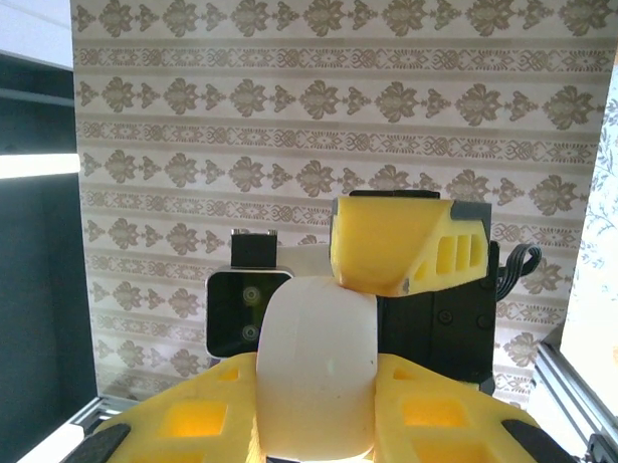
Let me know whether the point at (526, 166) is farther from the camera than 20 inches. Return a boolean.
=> True
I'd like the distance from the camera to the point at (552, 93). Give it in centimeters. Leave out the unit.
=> 62
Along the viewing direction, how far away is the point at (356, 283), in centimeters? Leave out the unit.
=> 10
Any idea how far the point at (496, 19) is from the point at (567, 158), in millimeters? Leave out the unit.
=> 252
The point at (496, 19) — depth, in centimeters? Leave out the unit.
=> 62
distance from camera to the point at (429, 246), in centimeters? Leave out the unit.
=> 10
